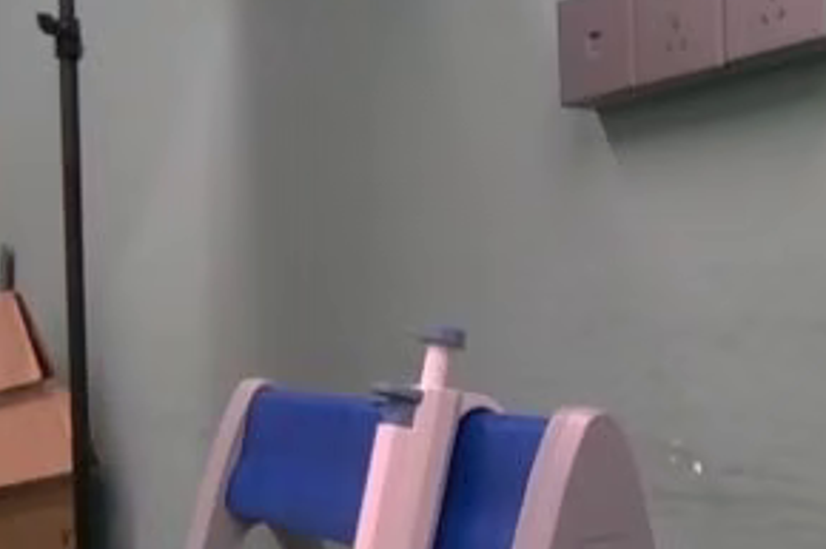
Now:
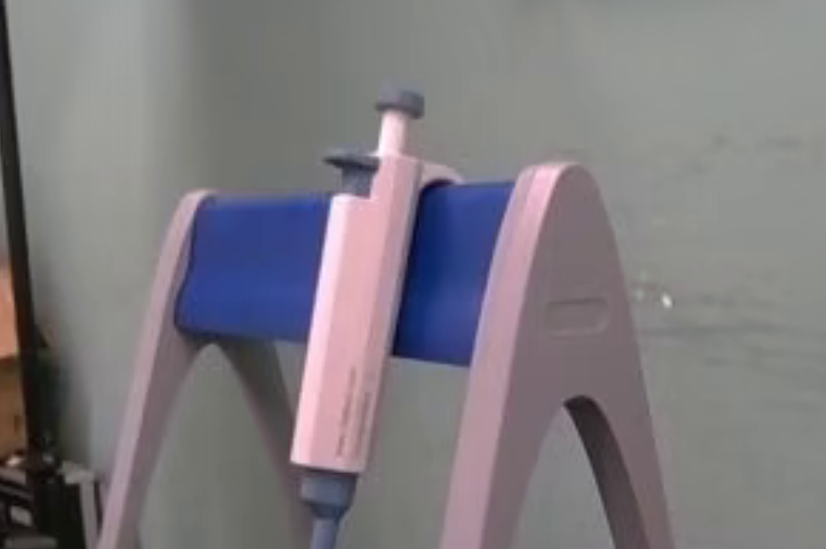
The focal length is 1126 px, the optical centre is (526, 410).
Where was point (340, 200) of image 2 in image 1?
[385, 428]
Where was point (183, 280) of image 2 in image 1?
[236, 465]
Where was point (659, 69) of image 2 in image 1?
[693, 248]
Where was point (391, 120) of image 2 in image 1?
[435, 354]
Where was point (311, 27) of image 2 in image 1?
[365, 183]
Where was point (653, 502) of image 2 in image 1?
out of view
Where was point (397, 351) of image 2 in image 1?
out of view
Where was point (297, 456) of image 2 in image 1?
out of view
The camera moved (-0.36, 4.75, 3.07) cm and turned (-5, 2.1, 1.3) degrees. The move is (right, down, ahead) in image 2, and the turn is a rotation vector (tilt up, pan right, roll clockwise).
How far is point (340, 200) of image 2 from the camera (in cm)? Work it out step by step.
Match in image 1: (385, 428)
Lens distortion: small
Corrected for the turn = (385, 428) rotated by (5, -2.1, -1.3) degrees = (342, 333)
Disparity in y = 333 - 200 = 133 px
Pixels from centre = 333 - 410 = -77 px
Depth = (focal length * move down - pixels from centre * move ahead) / disparity = (1126 * 4.75 - (-77) * 3.07) / 133 = (5348.5 - (-236.39)) / 133 = 5584.89 / 133 = 42.0 cm
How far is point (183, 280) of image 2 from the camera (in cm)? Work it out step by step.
Match in image 1: (236, 465)
Lens distortion: small
Corrected for the turn = (236, 465) rotated by (5, -2.1, -1.3) degrees = (192, 374)
Disparity in y = 374 - 280 = 94 px
Pixels from centre = 374 - 410 = -36 px
Depth = (focal length * move down - pixels from centre * move ahead) / disparity = (1126 * 4.75 - (-36) * 3.07) / 94 = (5348.5 - (-110.52)) / 94 = 5459.02 / 94 = 58.1 cm
